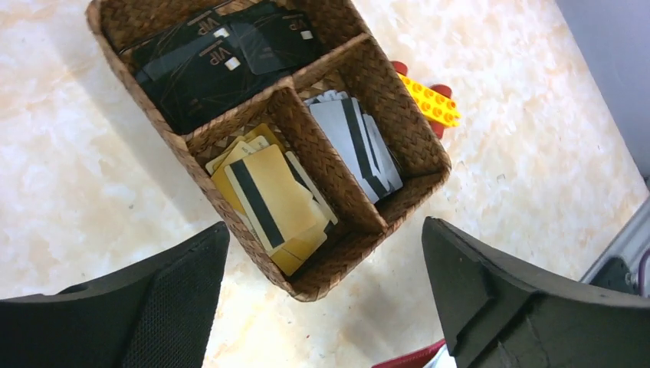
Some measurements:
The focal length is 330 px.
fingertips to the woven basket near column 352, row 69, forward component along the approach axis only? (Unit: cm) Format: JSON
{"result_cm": 23.0}

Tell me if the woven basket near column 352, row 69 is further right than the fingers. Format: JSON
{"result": true}

